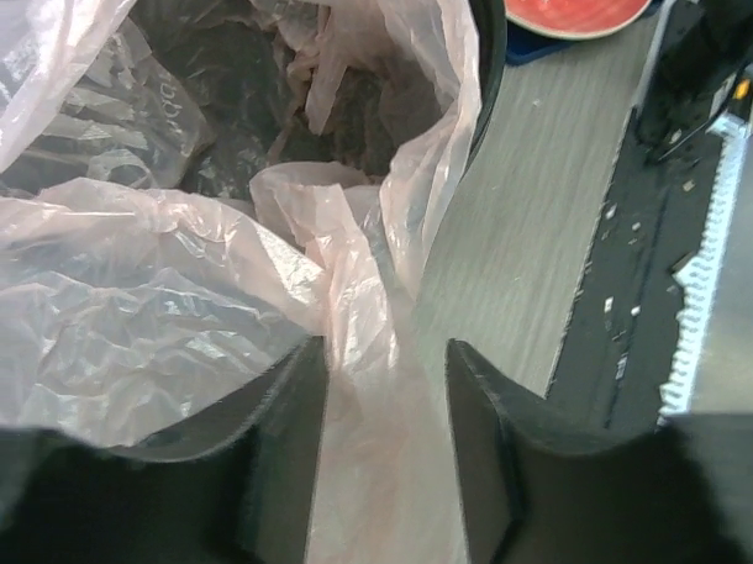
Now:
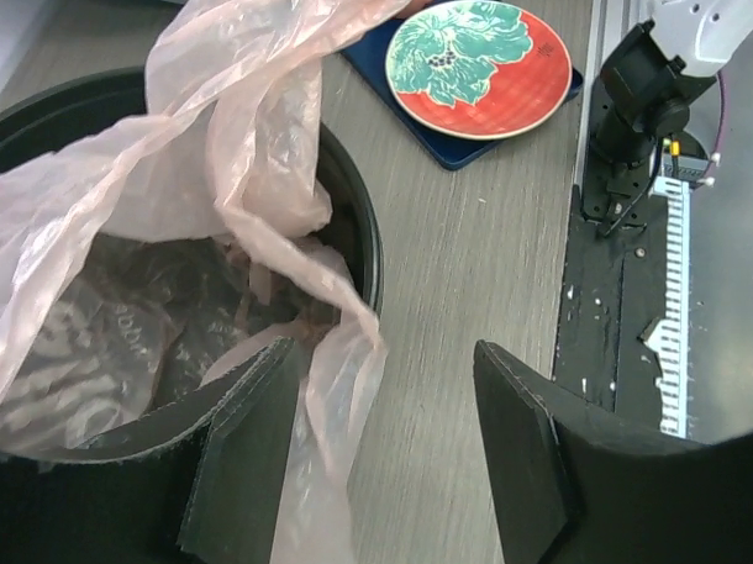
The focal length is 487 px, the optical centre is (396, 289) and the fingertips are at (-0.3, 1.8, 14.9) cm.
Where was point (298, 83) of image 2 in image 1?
out of view
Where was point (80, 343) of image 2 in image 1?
[122, 81]
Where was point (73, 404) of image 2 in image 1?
[101, 142]
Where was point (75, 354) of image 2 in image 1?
[114, 90]
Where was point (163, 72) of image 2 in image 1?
out of view
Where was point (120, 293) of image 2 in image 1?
[161, 64]
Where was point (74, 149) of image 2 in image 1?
out of view
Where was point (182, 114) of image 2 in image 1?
out of view
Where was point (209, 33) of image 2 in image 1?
out of view
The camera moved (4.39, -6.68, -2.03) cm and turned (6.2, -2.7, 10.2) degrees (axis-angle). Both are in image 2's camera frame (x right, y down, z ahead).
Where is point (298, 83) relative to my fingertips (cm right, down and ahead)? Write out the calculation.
Same point in image 1: out of view, so can't triangulate
Depth by eye ≈ 21.7 cm
Right of the camera = (x - centre x) × depth / focal length = (298 - 396) × 21.7 / 487 = -4.4 cm
Down from the camera = (y - centre y) × depth / focal length = (83 - 289) × 21.7 / 487 = -9.2 cm
From the fingertips = (right, down, depth) - fingertips = (-4.4, -9.2, 21.7) - (-0.3, 1.8, 14.9) = (-4.1, -11.0, 6.8) cm
Between the fingers? no
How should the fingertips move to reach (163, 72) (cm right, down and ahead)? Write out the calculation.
Same point in image 1: out of view, so can't triangulate
Depth by eye ≈ 19.0 cm
Right of the camera ≈ -9.2 cm
Down from the camera ≈ -8.6 cm
From the fingertips = (right, down, depth) - fingertips = (-9.2, -8.6, 19.0) - (-0.3, 1.8, 14.9) = (-8.9, -10.4, 4.1) cm
Between the fingers? no
